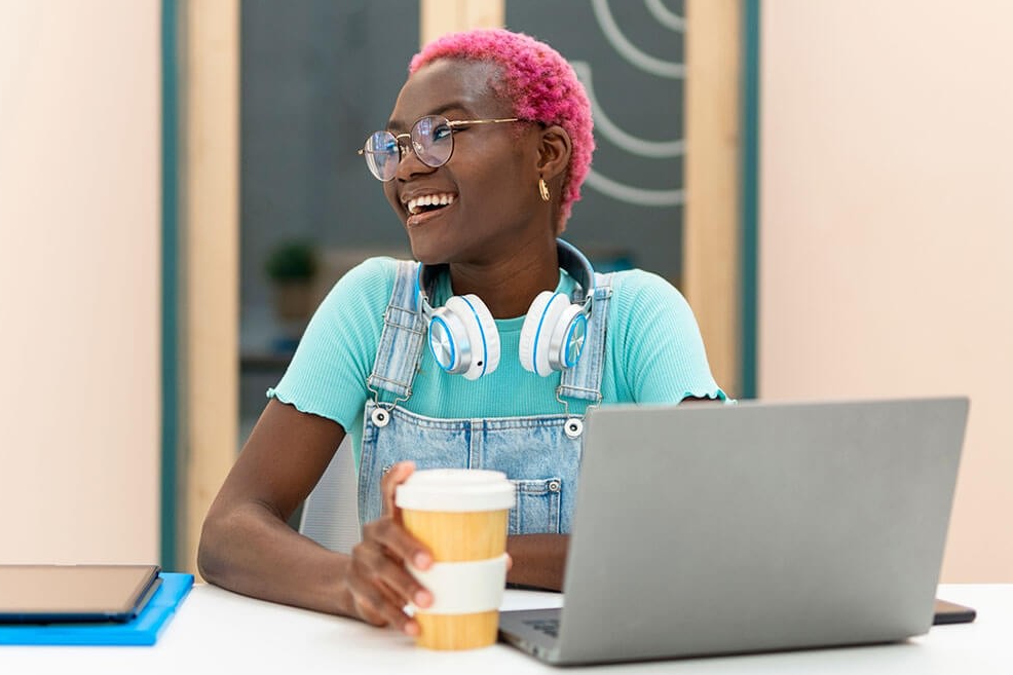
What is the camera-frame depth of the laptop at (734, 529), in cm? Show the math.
Edge pixels: (500, 618), (935, 600)
Actual size parallel to the image plane ≈ 33.7 cm
Size in pixels = √((935 − 500)² + (618 − 600)²) = 435 px
Focal length ≈ 1290 px
Distance from the camera = focal length × actual size ÷ size in pixels = 1290 × 33.7 ÷ 435 = 99.9 cm
